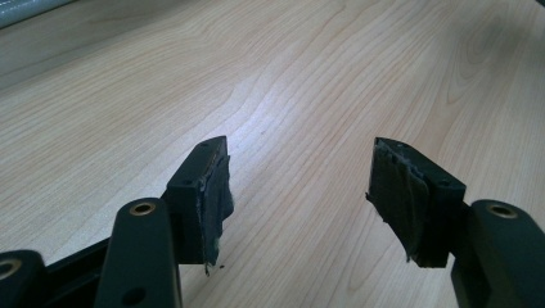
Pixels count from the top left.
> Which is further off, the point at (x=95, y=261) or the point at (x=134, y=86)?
the point at (x=134, y=86)
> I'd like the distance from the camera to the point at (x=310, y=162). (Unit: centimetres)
17.7cm
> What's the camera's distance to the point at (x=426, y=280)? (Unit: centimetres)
16.4cm
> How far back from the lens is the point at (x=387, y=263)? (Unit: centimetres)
16.2cm
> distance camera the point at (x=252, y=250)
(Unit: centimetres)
14.5cm
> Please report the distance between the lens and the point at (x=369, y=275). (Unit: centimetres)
15.6cm
